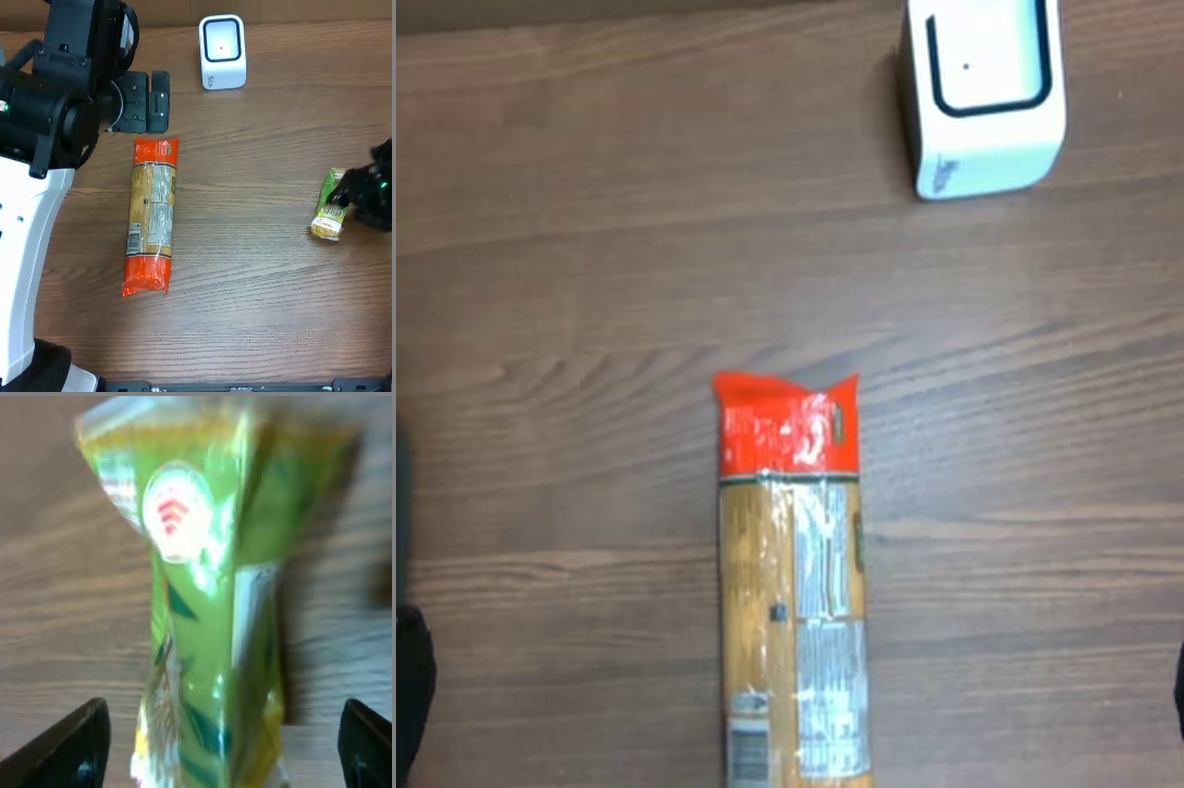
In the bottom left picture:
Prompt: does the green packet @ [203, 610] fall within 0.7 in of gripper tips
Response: no

